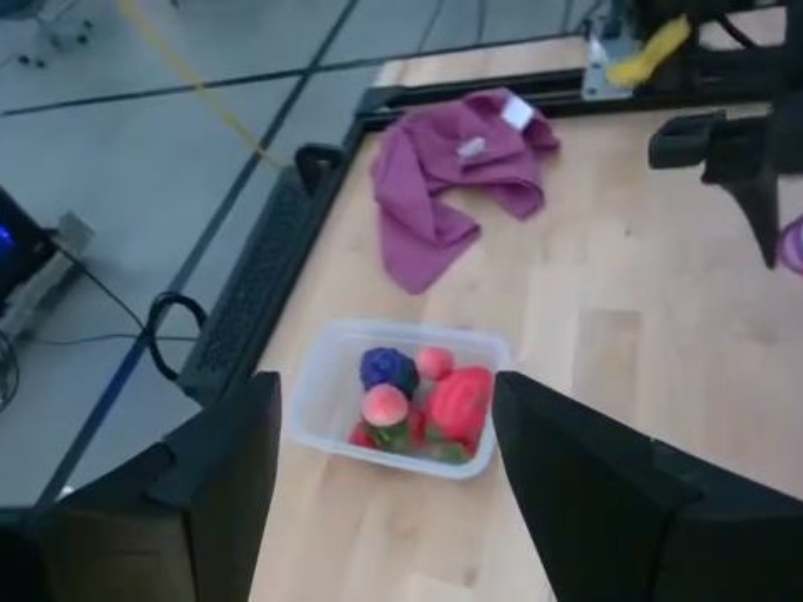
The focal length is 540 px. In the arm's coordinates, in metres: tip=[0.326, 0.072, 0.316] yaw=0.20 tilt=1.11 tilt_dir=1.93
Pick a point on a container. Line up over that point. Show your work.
Container: at (328, 392)
Going straight down, the gripper lands: below the picture
Error right in the picture ≈ -0.123 m
Error up in the picture ≈ 0.215 m
Picture right, in the arm's axes = (cos(yaw), sin(yaw)) = (cos(0.20), sin(0.20)) = (0.980, 0.199)
Picture up, in the arm's axes = (-sin(yaw), cos(yaw)) = (-0.199, 0.980)
Move = error right × picture right + error up × picture up = -0.123 × (0.980, 0.199) + 0.215 × (-0.199, 0.980) = (-0.163, 0.186) m
New position = tip + move = (0.326, 0.072) + (-0.163, 0.186) = (0.163, 0.258) m
Length of the move = √((-0.163)² + 0.186²) = 0.247 m
Already lined up (within 0.02 m)? 0.247 ≥ 0.02, so no
